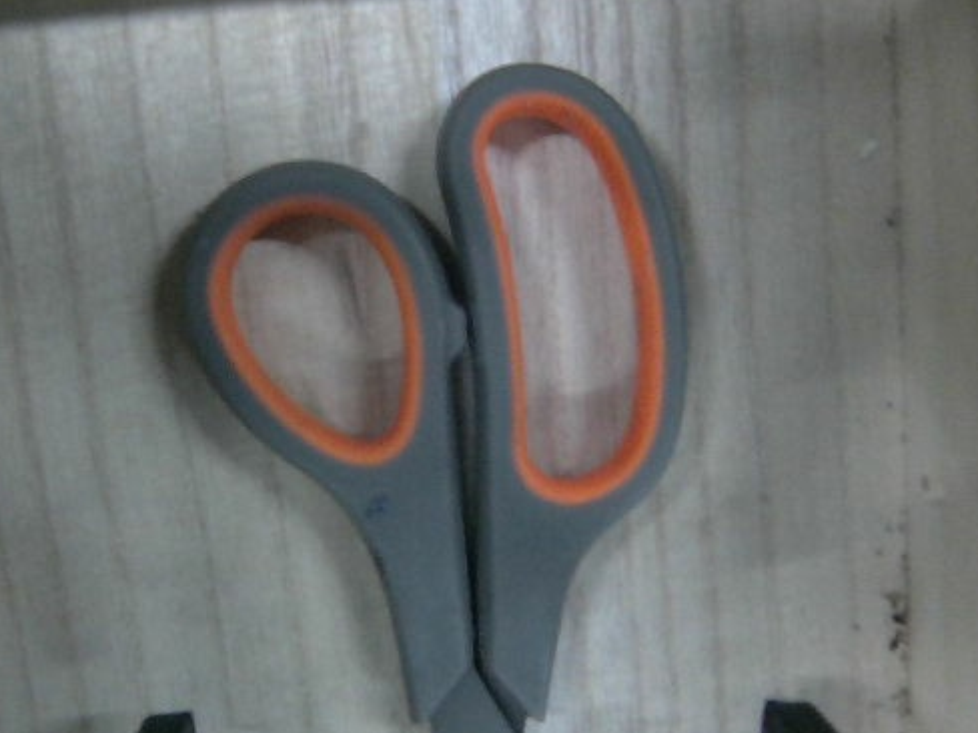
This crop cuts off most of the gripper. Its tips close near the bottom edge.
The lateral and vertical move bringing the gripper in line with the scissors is 0.1cm to the right and 3.1cm up.
